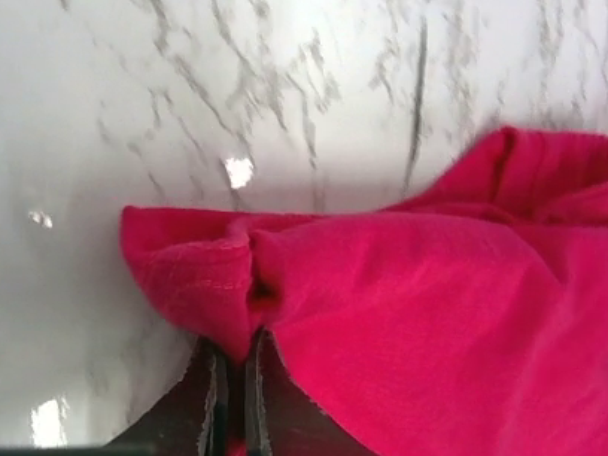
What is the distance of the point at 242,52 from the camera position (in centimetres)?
14.6

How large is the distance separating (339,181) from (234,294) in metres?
0.061

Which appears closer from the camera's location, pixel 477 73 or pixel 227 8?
pixel 227 8

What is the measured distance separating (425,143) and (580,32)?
9.5 centimetres

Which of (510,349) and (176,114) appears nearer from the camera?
(176,114)

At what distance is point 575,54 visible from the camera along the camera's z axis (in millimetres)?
246

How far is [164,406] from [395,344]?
101mm

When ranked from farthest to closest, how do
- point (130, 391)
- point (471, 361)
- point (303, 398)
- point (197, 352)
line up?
point (471, 361) > point (130, 391) > point (197, 352) > point (303, 398)

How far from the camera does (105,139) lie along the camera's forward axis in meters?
0.128

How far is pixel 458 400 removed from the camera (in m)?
0.200

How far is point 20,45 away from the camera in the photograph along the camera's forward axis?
113mm

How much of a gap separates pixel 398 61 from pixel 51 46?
0.103 metres

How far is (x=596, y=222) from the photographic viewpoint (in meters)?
0.229

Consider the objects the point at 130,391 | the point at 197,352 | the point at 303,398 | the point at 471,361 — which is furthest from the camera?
the point at 471,361

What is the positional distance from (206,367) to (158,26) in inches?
2.99

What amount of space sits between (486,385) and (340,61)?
0.119 m

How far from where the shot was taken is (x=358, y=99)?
0.175 meters

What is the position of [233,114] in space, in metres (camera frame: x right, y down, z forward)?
(-0.018, -0.028, 0.148)

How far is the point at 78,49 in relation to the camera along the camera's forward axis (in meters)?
0.120

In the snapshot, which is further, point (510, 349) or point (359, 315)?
point (510, 349)

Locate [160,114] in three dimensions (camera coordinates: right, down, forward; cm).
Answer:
(-3.4, -2.6, 13.5)

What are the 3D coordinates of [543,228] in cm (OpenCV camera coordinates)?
(8.1, 0.1, 20.8)

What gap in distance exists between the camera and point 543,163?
0.228 metres
